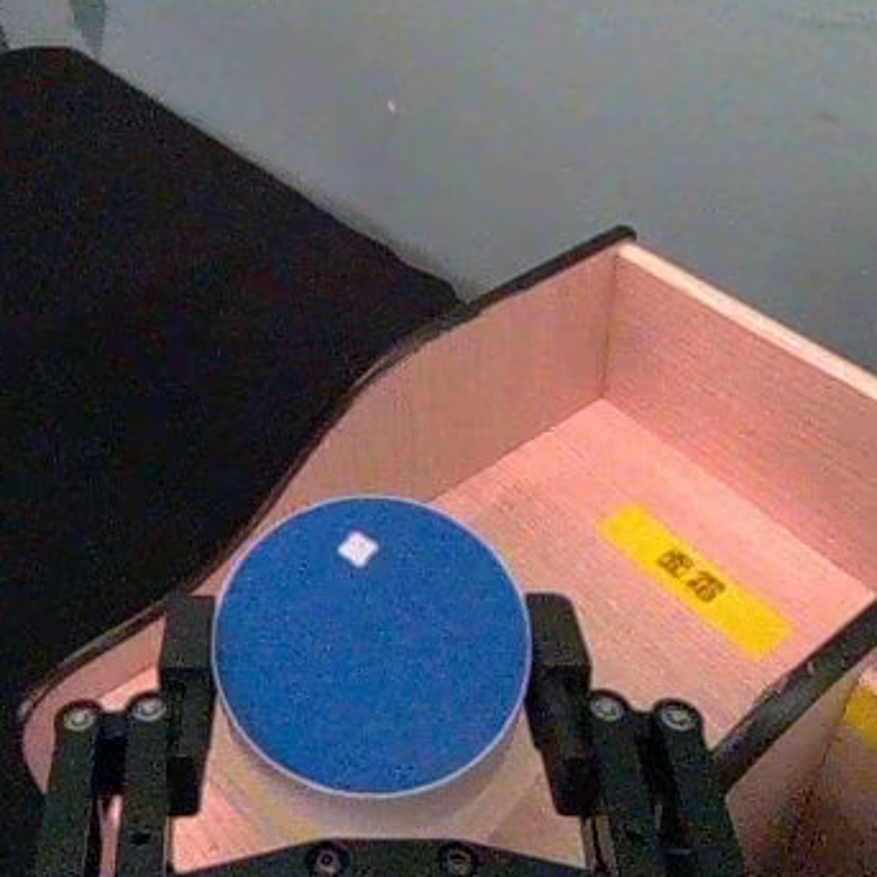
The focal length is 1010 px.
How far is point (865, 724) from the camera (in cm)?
17.8
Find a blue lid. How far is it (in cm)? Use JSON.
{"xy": [372, 653], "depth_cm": 14.8}
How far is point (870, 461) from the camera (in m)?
0.220
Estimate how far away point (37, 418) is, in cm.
43.9
